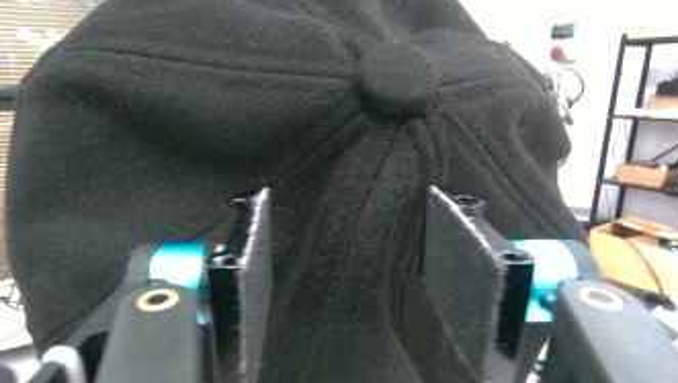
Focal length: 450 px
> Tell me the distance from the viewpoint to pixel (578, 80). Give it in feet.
10.0 ft, roughly.
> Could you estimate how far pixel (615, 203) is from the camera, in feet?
The camera is 9.8 ft from pixel (615, 203).
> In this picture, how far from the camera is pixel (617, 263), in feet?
7.5 ft, roughly.
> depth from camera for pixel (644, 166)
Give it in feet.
Estimated at 8.9 ft.
